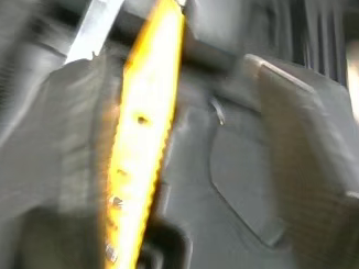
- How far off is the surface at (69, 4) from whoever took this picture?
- 15.8cm
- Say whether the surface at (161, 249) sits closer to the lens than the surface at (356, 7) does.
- yep
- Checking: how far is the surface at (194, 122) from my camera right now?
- 15.4cm
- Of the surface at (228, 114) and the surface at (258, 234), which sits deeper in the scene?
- the surface at (228, 114)
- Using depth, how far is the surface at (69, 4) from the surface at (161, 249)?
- 9.5cm
